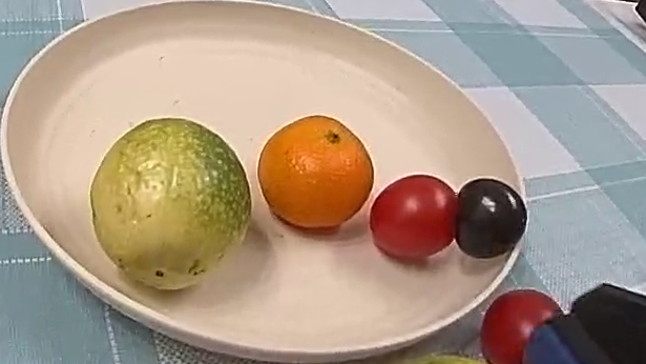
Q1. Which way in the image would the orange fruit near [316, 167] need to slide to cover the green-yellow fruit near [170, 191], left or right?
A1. left

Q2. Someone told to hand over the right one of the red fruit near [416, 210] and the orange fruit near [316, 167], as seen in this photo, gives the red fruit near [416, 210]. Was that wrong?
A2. no

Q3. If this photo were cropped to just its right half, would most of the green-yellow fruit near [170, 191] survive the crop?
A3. no

